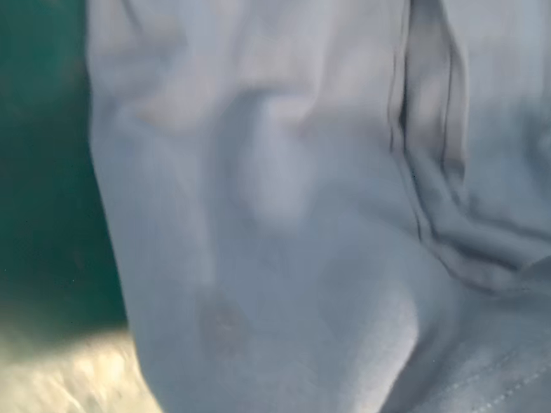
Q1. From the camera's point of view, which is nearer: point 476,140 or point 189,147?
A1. point 189,147

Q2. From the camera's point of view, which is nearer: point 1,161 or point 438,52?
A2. point 1,161

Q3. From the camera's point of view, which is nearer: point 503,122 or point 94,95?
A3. point 94,95

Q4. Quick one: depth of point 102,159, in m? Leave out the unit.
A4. 0.139

